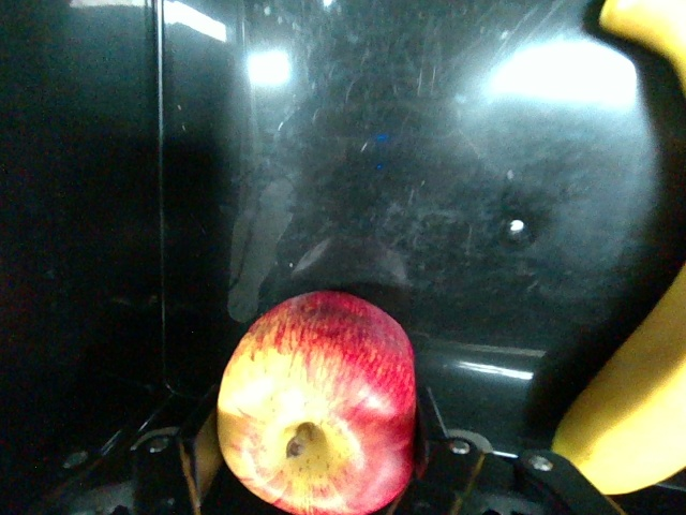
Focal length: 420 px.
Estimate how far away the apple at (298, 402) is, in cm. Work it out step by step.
True size ≈ 6.4 cm
Edge pixels: (218, 402), (416, 402)
Size in pixels = 416 - 218 = 198 px
Distance = focal length * true size / size in pixels = 420 * 6.4 / 198 = 13.6 cm
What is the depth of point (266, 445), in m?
0.127
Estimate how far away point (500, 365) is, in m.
0.187
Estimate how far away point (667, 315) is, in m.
0.155
